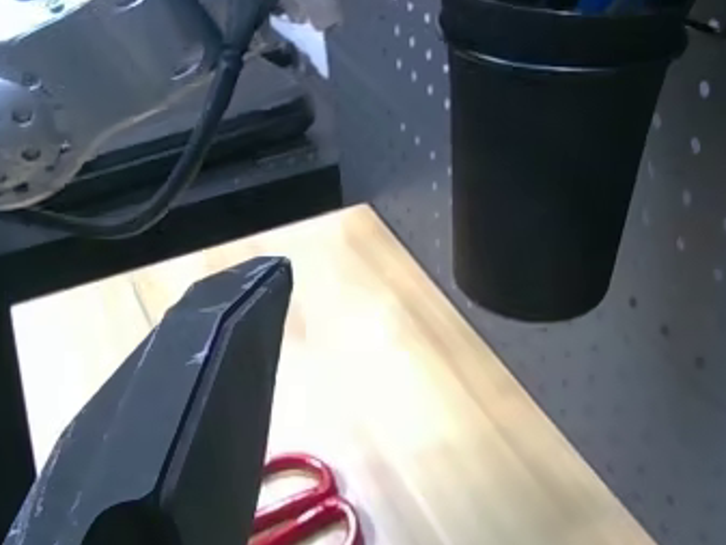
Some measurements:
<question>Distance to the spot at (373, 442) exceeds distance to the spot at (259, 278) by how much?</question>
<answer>about 16.6 inches</answer>
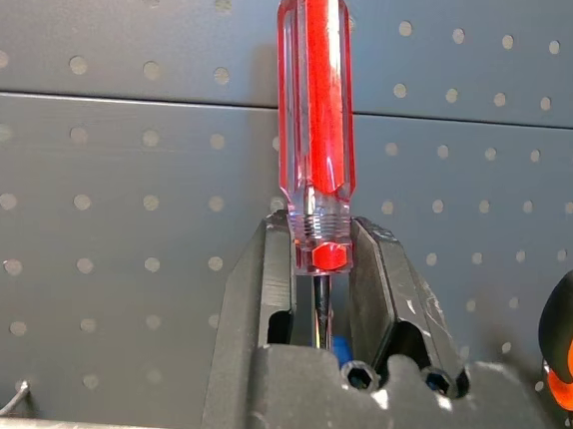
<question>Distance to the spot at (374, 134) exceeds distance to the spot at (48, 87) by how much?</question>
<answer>about 0.9 inches</answer>
